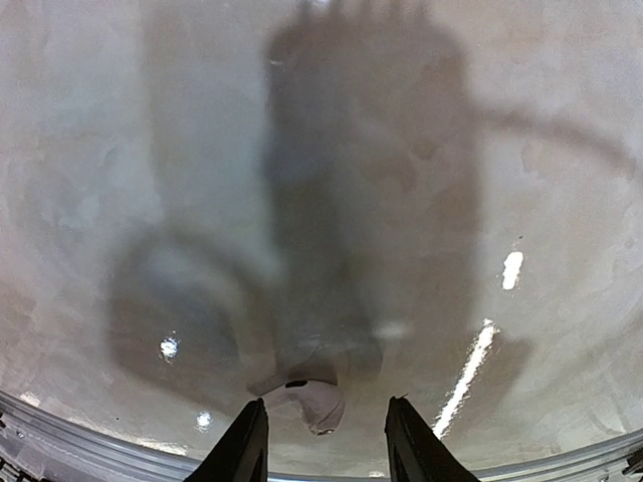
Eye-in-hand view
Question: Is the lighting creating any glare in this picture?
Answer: Yes, there are bright white reflections on the shiny surface, especially toward the lower right.

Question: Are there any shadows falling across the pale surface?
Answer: Yes, several soft dark shadows stretch across it.

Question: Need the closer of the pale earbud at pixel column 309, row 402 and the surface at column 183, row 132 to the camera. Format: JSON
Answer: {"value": "surface at column 183, row 132"}

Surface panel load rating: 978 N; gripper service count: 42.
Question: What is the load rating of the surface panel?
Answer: 978 N

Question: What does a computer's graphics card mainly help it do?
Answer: Render images and video

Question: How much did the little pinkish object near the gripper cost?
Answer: I can't tell its price from the photo.

